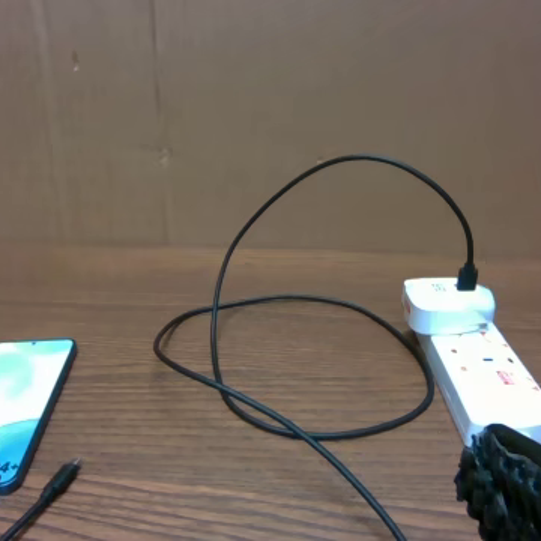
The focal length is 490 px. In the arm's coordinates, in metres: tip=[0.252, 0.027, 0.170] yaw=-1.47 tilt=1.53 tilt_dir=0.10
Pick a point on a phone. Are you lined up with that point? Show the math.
Phone: at (12, 388)
Going straight down, the gripper lands: below the picture
Offset right in the picture ≈ -0.180 m
Offset up in the picture ≈ 0.223 m
Picture right, in the arm's axes = (cos(yaw), sin(yaw)) = (cos(-1.47), sin(-1.47)) = (0.101, -0.995)
Picture up, in the arm's axes = (-sin(yaw), cos(yaw)) = (0.995, 0.101)
Move = offset right · picture right + offset up · picture up = -0.180 · (0.101, -0.995) + 0.223 · (0.995, 0.101) = (0.204, 0.202) m
New position = tip + move = (0.252, 0.027) + (0.204, 0.202) = (0.456, 0.229) m
Distance to move = √(0.204² + 0.202²) = 0.287 m
Lined up (within 0.02 m)? 0.287 ≥ 0.02, so no
